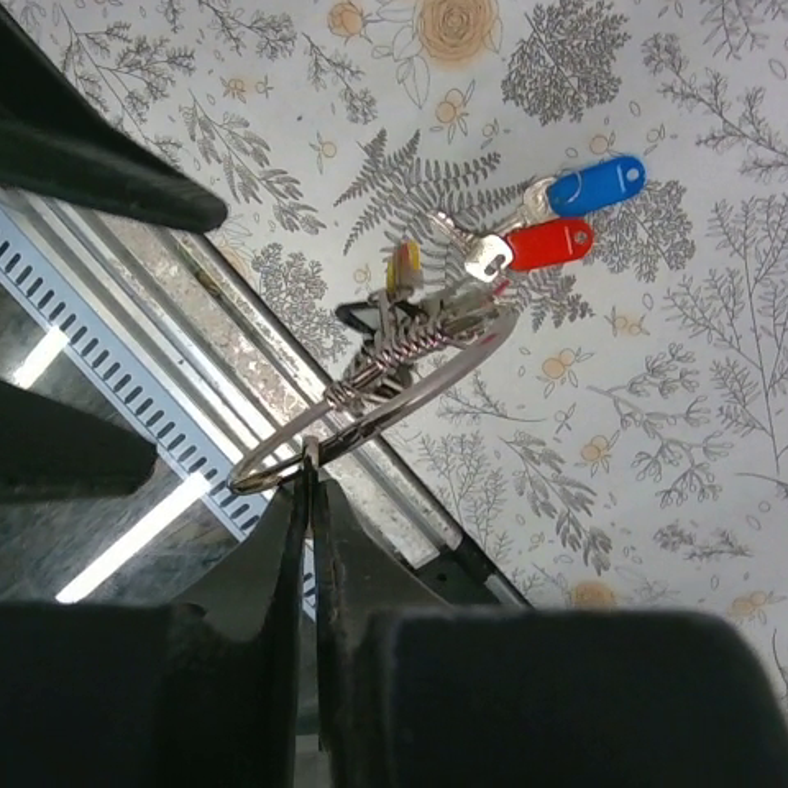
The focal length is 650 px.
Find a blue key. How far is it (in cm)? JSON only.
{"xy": [609, 181], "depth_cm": 33.0}
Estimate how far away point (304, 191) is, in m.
0.374
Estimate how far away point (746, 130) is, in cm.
31.5
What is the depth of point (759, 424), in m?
0.358
